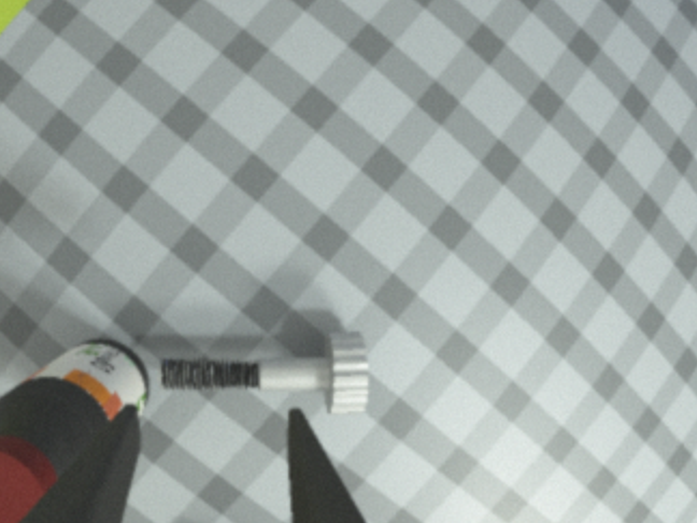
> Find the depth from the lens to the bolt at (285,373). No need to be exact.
Close to 26 cm.
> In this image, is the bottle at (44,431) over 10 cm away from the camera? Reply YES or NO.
YES
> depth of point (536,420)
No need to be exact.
Depth: 31 cm.
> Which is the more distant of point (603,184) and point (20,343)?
Point (603,184) lies farther out.
